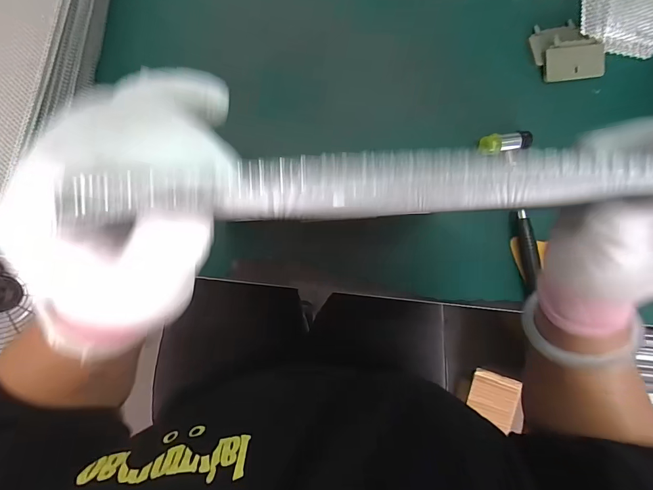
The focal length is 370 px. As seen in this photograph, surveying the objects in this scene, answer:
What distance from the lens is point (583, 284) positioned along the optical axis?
0.206 metres

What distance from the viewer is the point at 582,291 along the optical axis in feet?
0.692

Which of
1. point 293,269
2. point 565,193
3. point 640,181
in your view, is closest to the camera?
point 640,181

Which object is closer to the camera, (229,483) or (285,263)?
(229,483)

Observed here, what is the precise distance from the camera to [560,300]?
0.781 feet

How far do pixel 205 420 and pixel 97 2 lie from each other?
46.0cm

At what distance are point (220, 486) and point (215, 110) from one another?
0.666ft

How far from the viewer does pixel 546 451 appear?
0.948 feet

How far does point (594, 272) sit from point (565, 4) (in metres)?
0.514

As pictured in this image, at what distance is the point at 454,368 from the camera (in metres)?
1.138

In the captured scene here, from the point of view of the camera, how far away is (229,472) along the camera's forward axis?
0.218m

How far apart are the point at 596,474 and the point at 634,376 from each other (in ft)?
0.283

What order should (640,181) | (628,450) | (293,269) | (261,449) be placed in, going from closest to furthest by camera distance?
(640,181) → (261,449) → (628,450) → (293,269)

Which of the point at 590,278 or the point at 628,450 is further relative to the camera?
the point at 628,450

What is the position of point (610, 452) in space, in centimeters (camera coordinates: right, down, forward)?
(21.3, 15.5, 27.5)

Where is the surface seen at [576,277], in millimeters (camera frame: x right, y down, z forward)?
(141, 18, 207)

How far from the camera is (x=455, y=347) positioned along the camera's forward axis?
1.134 metres

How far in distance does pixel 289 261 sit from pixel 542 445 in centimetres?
30.5

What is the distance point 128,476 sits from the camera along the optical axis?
0.715ft

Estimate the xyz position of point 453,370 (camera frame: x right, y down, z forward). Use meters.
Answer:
(0.397, 0.392, 1.146)

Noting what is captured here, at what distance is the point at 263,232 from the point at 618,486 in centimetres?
38.5

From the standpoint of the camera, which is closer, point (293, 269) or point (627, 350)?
point (627, 350)

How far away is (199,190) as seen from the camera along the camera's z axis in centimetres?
13.5
